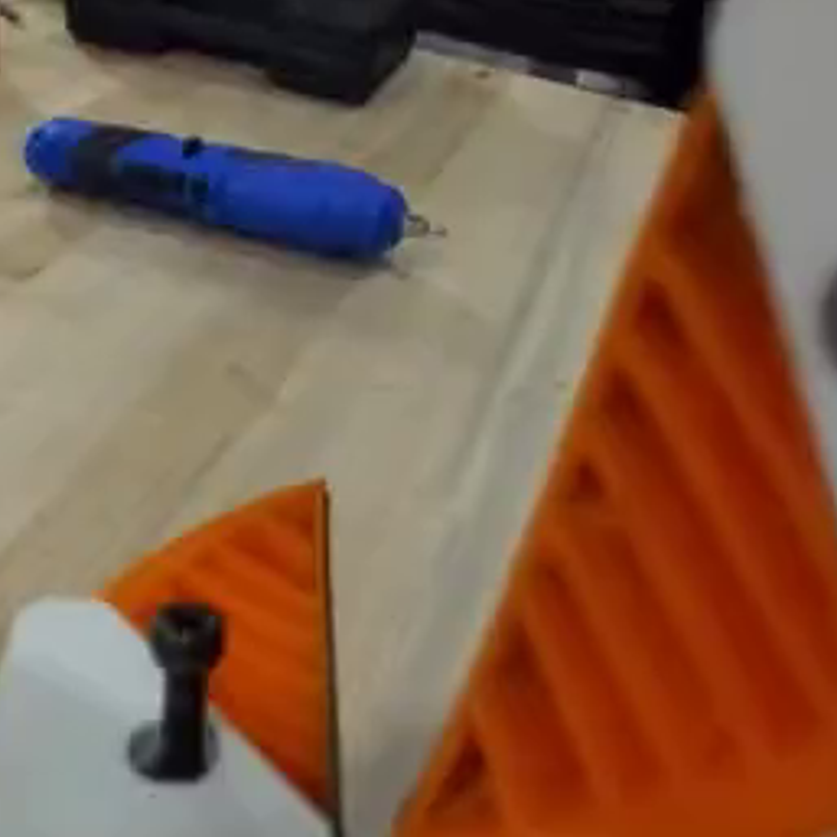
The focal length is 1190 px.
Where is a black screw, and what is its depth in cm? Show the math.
Pixel: (177, 688)
Opposite edges: (168, 783), (183, 605)
Size in pixels = sqrt((183 - 168)^2 + (783 - 605)^2) = 179 px
Actual size ≈ 2.5 cm
Distance = focal length * actual size / size in pixels = 1190 * 2.5 / 179 = 16.6 cm
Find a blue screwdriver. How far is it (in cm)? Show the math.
Pixel: (210, 187)
Opposite edges: (23, 148), (416, 227)
Size in pixels = sqrt((416 - 23)^2 + (227 - 148)^2) = 401 px
Actual size ≈ 21.8 cm
Distance = focal length * actual size / size in pixels = 1190 * 21.8 / 401 = 64.7 cm
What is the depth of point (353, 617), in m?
0.408
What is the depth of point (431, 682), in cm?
38.8
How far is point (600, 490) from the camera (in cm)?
11.5
